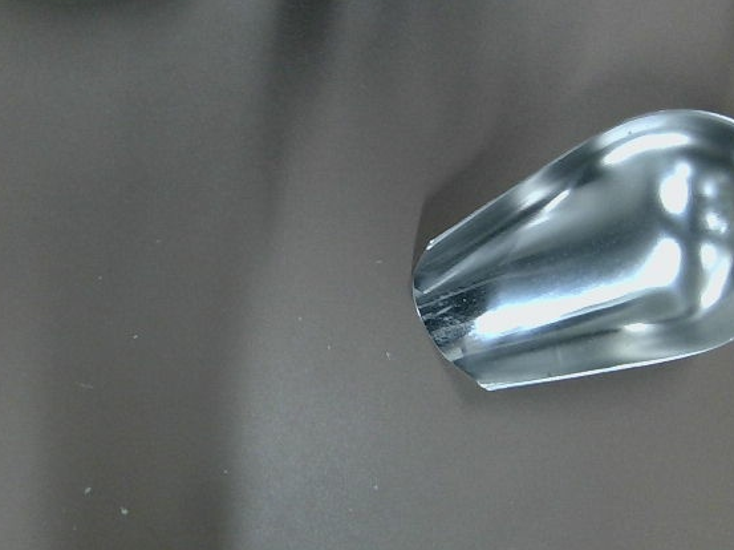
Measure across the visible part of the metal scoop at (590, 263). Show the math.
Real span ≈ 9.5 cm
Edges: (571, 151), (609, 370)
Span in the image = √((609 − 571)² + (370 − 151)²) = 222 px
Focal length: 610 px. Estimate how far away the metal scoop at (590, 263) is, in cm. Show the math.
Depth = focal length × real span / span in the image = 610 × 9.5 / 222 = 26.1 cm
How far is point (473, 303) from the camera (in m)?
0.27
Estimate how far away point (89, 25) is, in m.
0.26
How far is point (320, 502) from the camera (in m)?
0.29
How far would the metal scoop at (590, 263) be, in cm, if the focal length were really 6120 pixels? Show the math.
Depth = focal length × real span / span in the image = 6120 × 9.5 / 222 = 261.9 cm
